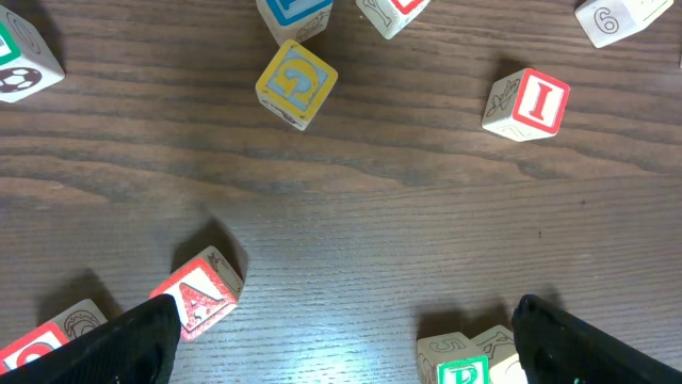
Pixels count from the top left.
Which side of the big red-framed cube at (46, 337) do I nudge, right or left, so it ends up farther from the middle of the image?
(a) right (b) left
a
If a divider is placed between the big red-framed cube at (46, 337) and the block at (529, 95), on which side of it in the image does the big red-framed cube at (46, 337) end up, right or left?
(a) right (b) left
b
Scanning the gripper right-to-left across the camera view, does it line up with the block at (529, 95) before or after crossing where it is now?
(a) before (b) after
a
